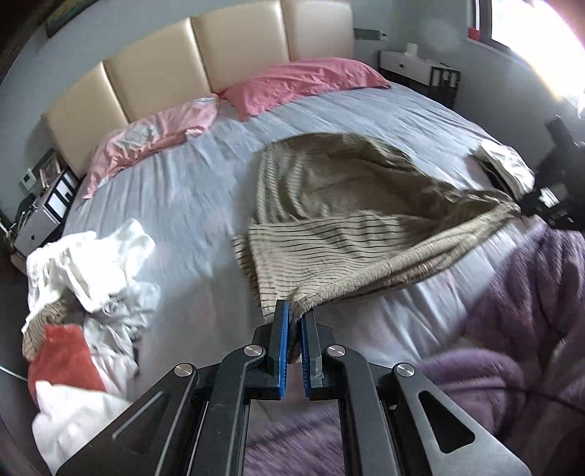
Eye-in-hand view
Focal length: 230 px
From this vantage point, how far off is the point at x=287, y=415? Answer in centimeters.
The point at x=287, y=415 sits about 22.1 centimeters away.
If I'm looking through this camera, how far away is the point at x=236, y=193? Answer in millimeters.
Approximately 468 millimeters.
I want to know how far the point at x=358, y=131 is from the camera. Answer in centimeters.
It's roughly 56.2 centimeters from the lens.
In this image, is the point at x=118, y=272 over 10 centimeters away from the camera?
yes
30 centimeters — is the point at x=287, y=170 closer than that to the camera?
no
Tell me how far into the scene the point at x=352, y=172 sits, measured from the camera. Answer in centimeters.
Roughly 45.2 centimeters.
